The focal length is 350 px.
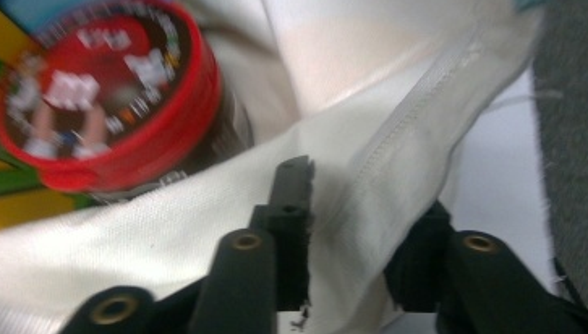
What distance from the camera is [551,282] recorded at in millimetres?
126

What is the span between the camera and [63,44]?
111 mm

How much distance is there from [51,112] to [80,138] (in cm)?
1.4

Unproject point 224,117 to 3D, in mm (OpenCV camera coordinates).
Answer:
(-23, -16, 116)

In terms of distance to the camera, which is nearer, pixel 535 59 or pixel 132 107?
pixel 132 107

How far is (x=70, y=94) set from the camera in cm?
10.0

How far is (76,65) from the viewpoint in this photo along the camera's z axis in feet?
0.344

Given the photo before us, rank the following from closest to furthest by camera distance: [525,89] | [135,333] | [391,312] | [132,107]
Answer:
[135,333]
[132,107]
[391,312]
[525,89]

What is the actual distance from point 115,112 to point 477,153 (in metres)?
0.141

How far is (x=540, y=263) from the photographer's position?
5.11 inches

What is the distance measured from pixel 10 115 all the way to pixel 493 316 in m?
0.128

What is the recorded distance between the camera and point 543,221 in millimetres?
136

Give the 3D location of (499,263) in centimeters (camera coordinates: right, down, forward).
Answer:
(3.7, 1.7, 6.1)

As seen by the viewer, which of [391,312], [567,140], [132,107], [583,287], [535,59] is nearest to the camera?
[132,107]

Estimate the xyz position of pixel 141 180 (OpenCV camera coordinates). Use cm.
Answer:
(-4.5, 0.4, 10.5)

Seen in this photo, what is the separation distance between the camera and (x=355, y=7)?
0.420 feet

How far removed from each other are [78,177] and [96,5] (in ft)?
0.198

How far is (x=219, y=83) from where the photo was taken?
115mm

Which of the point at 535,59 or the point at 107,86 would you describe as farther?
the point at 535,59

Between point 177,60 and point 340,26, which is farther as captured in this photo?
point 340,26

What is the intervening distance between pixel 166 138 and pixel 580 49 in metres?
1.139

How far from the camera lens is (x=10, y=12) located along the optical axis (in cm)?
11.9

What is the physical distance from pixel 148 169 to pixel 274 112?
66 millimetres
